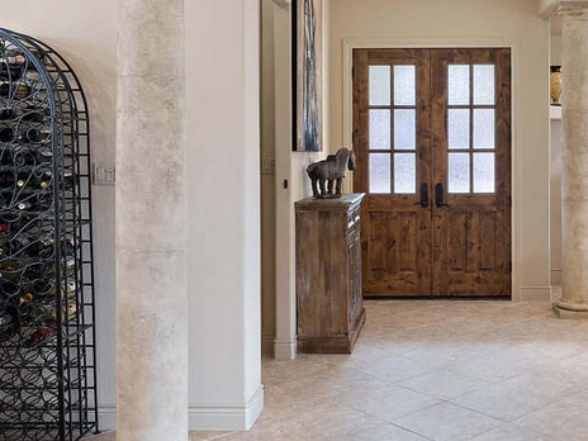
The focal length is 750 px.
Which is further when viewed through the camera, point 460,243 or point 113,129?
point 460,243

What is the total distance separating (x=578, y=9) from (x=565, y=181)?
1433mm

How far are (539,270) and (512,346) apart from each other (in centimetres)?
171

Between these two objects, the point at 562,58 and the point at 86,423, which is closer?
the point at 86,423

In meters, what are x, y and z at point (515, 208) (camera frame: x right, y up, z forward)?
(2.05, 0.11, 6.66)

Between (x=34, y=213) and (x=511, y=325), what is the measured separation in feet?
12.2

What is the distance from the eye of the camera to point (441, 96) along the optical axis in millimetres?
6740

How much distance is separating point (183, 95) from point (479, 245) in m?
4.28

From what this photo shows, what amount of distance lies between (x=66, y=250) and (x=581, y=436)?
8.61ft

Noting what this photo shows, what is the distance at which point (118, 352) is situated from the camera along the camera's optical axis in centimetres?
323

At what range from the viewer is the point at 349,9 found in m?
6.78

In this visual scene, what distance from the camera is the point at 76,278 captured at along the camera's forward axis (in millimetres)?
3834

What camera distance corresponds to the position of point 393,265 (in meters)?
6.97

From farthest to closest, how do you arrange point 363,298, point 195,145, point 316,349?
point 363,298 → point 316,349 → point 195,145

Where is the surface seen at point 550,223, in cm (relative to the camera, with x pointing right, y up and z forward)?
(241, -3, 669)

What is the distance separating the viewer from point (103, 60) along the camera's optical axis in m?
3.89

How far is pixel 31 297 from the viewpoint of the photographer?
375 cm

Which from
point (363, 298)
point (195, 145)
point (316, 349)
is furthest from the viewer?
point (363, 298)

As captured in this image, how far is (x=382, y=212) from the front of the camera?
6925 millimetres

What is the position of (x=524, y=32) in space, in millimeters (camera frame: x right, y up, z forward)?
(2131, 1740, 6542)

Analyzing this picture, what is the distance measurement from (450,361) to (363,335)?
96 centimetres

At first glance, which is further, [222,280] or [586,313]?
[586,313]

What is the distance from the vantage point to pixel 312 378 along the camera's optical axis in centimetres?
471
